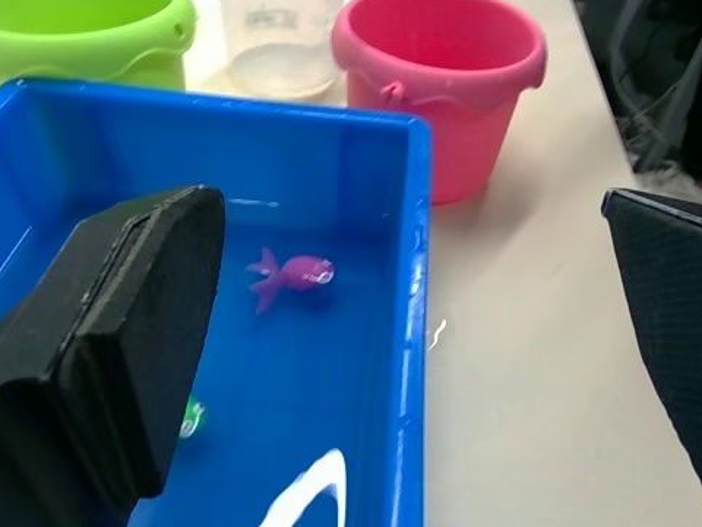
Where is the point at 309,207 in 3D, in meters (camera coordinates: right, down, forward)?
(-0.020, -0.027, 0.277)

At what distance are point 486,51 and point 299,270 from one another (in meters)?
0.18

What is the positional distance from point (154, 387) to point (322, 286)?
0.20 m

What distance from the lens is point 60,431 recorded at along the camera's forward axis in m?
0.06

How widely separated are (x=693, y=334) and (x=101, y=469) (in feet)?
0.24

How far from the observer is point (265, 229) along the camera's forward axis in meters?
0.28

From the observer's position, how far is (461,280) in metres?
0.29

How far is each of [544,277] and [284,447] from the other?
0.16 metres

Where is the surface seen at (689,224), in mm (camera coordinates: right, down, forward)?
(44, -5, 72)

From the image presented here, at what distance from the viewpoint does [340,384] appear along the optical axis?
0.758 ft

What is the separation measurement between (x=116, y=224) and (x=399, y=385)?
0.11m

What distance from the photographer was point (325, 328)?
0.25 meters

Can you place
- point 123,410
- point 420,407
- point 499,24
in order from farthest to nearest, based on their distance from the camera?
point 499,24 > point 420,407 > point 123,410

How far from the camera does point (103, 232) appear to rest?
70 millimetres

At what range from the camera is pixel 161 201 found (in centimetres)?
7.8

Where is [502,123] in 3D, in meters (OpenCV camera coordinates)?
(0.080, -0.074, 0.298)

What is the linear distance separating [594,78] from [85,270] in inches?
18.71

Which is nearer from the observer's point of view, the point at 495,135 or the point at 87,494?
the point at 87,494

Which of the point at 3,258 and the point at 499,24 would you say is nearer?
the point at 3,258

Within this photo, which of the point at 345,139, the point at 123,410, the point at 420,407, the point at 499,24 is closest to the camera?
the point at 123,410

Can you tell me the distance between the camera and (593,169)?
1.204 ft

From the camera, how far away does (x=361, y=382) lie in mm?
233

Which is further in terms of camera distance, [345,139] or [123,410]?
[345,139]
